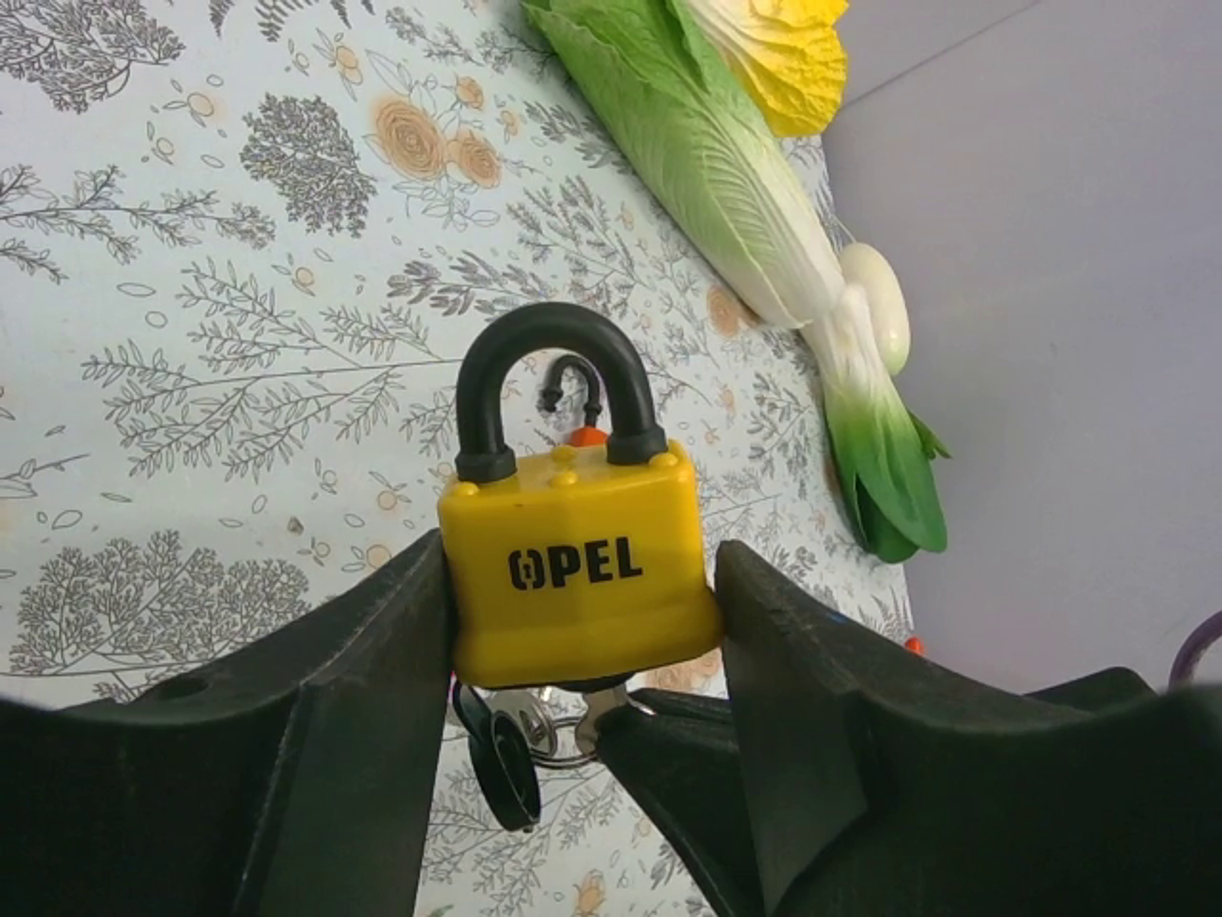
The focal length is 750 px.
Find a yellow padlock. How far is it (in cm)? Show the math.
Location: (575, 549)
Edge pixels: (552, 304), (591, 679)
Size in pixels = sqrt((591 - 552)**2 + (679 - 304)**2) = 377 px
Physical size ~ 6.3 cm
Distance from the camera = focal length * physical size / size in pixels = 750 * 6.3 / 377 = 12.5 cm
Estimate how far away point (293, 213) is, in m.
0.304
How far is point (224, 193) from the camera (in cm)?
28.4
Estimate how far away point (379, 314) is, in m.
0.325
